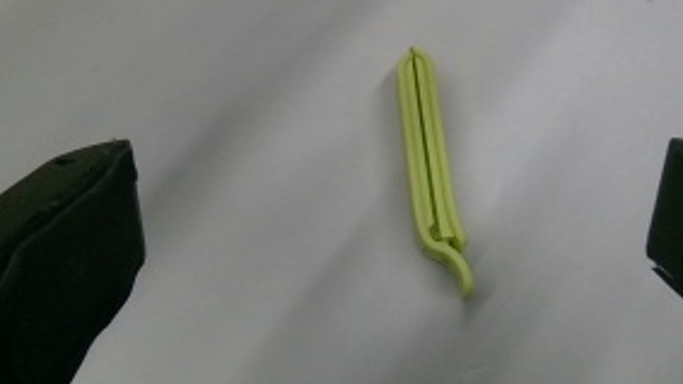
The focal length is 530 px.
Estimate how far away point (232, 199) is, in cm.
14.6
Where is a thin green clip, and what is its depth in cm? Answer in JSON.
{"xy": [442, 235], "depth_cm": 12.8}
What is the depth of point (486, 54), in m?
0.157
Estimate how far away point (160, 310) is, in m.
0.137
